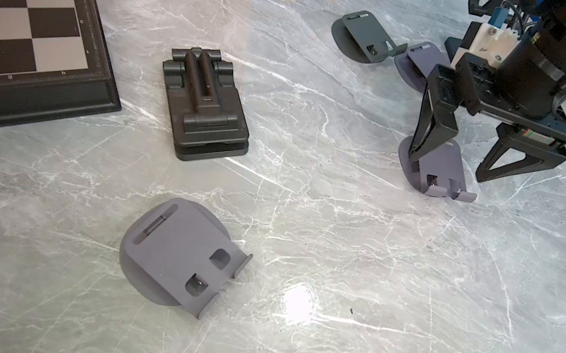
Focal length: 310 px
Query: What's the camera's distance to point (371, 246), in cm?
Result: 30.1 cm.
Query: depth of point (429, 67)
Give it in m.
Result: 0.427 m.
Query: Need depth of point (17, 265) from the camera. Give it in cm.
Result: 24.6 cm.
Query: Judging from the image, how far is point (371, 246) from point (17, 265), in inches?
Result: 11.3 in.
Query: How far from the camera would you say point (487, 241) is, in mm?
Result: 329 mm.
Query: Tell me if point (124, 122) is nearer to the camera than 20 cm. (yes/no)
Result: No.
